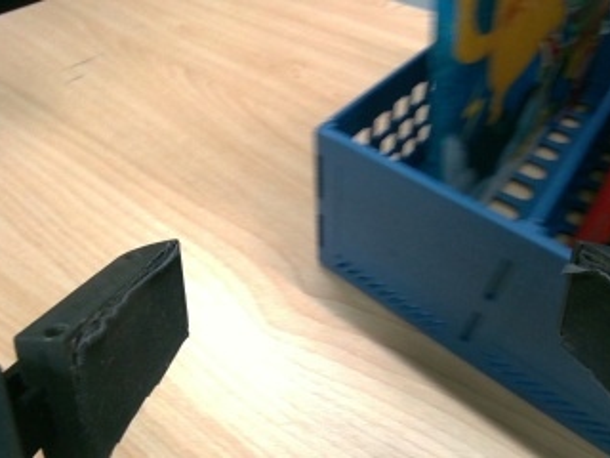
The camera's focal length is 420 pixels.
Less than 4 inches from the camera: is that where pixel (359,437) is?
No
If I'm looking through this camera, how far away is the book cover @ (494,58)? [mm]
167
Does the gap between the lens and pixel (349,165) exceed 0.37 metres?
No
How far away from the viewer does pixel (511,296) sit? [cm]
14.0
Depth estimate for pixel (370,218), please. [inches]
6.6
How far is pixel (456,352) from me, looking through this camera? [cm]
18.6
